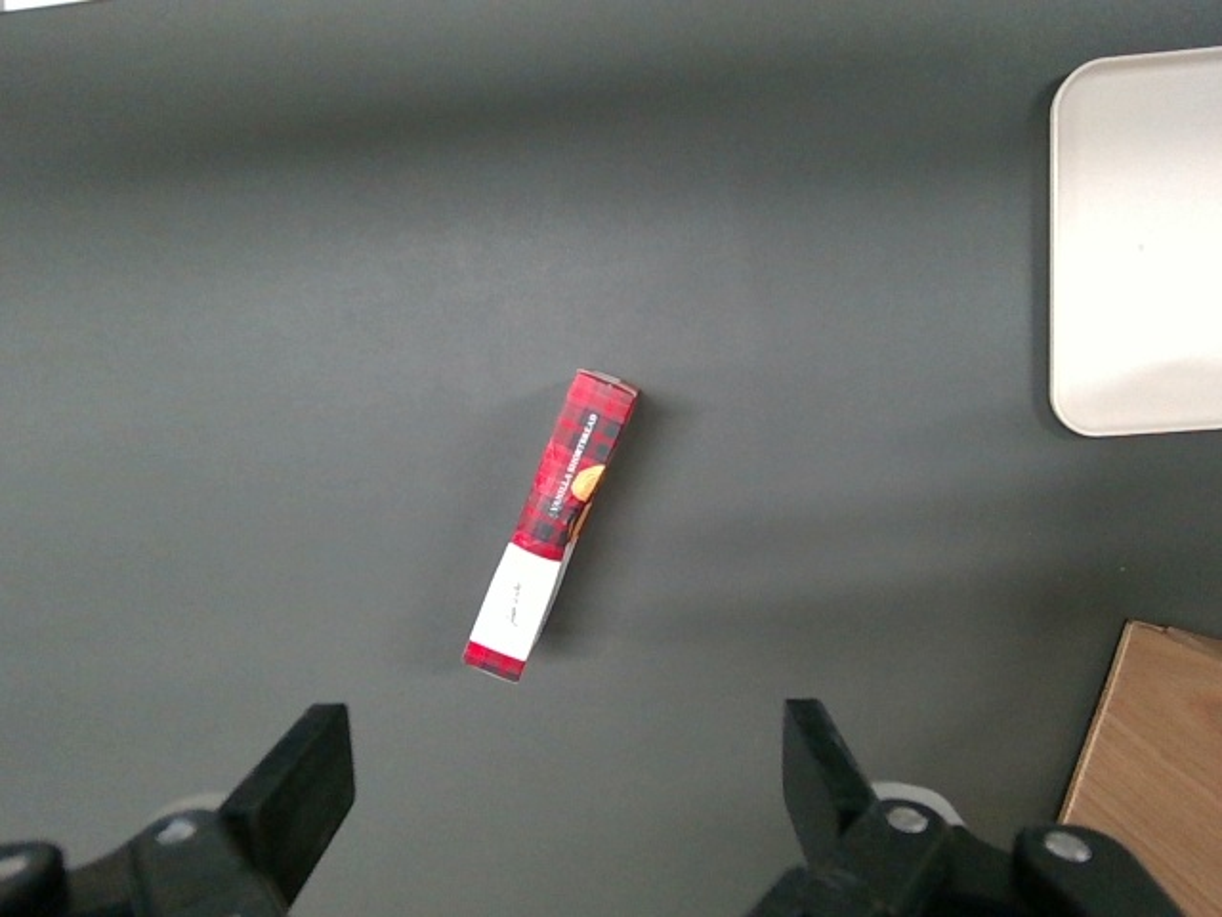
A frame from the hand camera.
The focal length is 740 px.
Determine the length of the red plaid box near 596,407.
21.6 cm.
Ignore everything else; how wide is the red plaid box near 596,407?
4.0 cm.
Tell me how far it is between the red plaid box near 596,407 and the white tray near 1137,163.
42.7 cm.
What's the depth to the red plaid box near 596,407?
47.8 cm.
